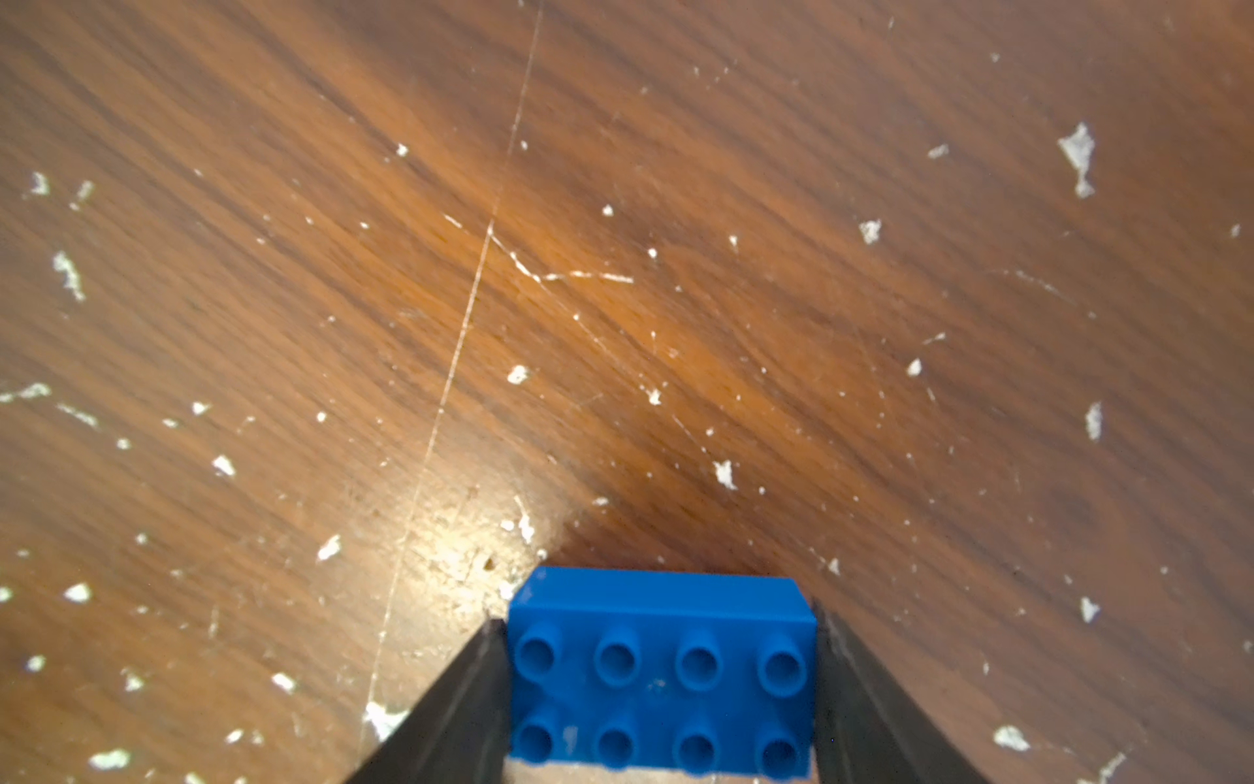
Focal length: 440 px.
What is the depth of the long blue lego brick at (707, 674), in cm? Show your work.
Physical span ≈ 5.9 cm
Endpoints: (511, 665), (814, 680)
Span in pixels = √((814 - 511)² + (680 - 665)²) = 303 px
Depth = focal length × physical span / span in pixels = 440 × 5.9 / 303 = 8.6 cm
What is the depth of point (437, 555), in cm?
10.8
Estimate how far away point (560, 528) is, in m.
0.108
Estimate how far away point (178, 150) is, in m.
0.105
